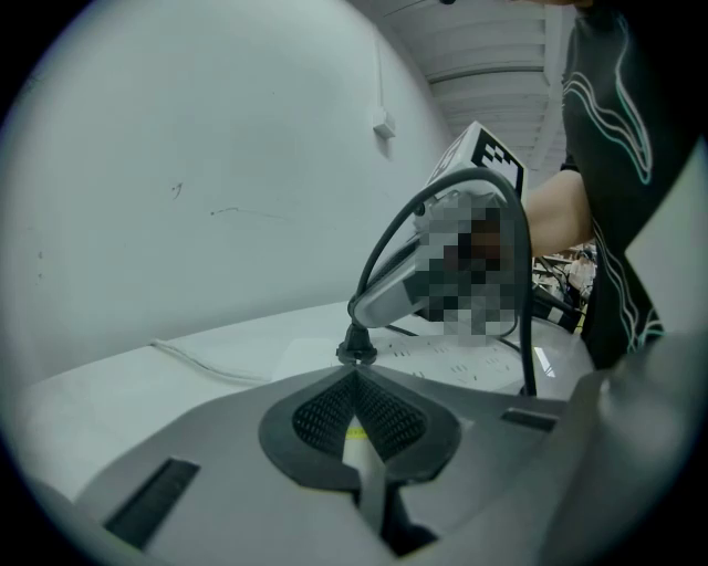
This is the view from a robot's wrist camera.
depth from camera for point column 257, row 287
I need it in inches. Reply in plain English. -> Estimated at 10.9 inches.
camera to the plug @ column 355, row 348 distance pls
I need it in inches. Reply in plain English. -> Depth: 5.5 inches.
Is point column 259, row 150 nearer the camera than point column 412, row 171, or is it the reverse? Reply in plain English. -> The closer one is point column 259, row 150.
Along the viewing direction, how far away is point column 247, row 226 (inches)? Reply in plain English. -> It's 9.8 inches away.
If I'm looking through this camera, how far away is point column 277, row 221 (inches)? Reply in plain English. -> It's about 11.4 inches away.
